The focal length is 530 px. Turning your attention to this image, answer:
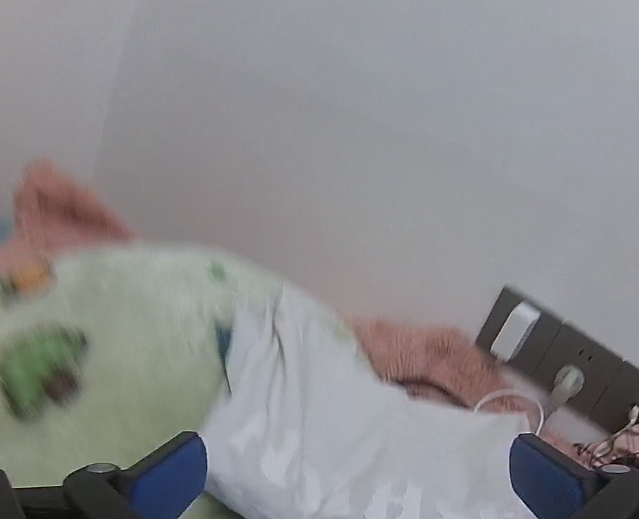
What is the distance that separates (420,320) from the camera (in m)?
0.683

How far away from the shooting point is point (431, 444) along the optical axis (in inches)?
15.96

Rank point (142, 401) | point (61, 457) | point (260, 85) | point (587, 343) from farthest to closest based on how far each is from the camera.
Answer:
point (260, 85), point (587, 343), point (142, 401), point (61, 457)

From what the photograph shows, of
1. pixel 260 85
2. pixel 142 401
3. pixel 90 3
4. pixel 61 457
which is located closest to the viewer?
pixel 61 457

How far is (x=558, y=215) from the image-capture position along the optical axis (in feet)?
1.840

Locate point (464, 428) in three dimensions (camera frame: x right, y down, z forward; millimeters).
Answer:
(132, 153, 450)

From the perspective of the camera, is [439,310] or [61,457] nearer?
[61,457]

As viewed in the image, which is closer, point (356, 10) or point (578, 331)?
point (578, 331)

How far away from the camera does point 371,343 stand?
0.606 m

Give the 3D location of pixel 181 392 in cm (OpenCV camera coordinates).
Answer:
(-10.1, 9.5, 36.6)

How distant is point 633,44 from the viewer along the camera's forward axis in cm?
48.4

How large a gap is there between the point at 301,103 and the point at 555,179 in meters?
0.382

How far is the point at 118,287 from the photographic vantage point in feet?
1.379

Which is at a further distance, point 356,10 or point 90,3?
point 90,3

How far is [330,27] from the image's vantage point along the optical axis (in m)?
0.712

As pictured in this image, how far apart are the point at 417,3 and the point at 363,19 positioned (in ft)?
0.270

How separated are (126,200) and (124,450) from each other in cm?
82.8

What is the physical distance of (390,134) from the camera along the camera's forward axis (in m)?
0.679

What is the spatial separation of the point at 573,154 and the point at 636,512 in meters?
0.551

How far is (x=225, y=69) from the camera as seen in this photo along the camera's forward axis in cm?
84.5

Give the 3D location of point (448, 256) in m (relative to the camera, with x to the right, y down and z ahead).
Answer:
(0.162, -0.005, 0.650)

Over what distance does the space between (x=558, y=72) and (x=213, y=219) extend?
0.596 m

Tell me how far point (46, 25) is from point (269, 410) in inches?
38.25
